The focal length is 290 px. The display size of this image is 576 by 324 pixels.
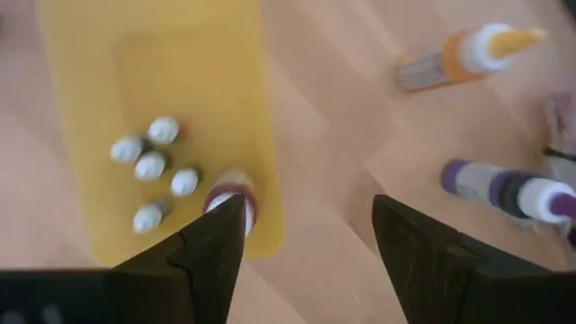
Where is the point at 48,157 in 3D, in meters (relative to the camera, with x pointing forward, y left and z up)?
(0.237, 0.198, 0.005)

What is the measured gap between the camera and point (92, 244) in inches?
9.83

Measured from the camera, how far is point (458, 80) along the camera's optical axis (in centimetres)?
19.7

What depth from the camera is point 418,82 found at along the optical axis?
0.23m

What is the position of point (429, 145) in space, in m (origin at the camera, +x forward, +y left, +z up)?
(0.268, -0.130, 0.016)

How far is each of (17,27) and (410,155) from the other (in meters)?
0.34

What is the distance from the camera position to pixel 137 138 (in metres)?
0.22

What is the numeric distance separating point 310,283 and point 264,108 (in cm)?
16.8

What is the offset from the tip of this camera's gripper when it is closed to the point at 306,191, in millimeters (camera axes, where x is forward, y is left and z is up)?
(153, -5, -7)

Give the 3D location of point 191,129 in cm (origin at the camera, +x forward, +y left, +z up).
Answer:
(24.5, 8.2, 2.8)

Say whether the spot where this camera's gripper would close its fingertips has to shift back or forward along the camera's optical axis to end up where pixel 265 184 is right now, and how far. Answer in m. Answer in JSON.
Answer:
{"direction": "forward", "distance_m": 0.149}

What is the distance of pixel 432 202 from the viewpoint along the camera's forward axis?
0.28 meters

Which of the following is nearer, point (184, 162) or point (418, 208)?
point (184, 162)

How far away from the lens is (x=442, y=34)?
252 mm

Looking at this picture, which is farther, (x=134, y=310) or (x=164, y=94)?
(x=164, y=94)

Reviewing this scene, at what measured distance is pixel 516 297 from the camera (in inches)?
1.90

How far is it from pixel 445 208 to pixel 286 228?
0.508 ft

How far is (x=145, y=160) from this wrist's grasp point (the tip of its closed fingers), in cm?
15.5

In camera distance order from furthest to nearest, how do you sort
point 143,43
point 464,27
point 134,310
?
1. point 464,27
2. point 143,43
3. point 134,310

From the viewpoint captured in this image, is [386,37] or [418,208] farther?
[418,208]

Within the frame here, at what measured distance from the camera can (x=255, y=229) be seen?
26.3 centimetres

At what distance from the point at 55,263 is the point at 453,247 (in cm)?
31.0

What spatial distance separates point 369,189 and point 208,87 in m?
0.17

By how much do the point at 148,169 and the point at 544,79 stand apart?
0.35 m

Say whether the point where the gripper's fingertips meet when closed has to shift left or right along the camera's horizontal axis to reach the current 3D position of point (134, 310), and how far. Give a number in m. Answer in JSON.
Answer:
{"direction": "left", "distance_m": 0.032}

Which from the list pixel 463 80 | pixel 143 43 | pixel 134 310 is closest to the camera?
pixel 134 310

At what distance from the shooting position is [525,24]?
10.12 inches
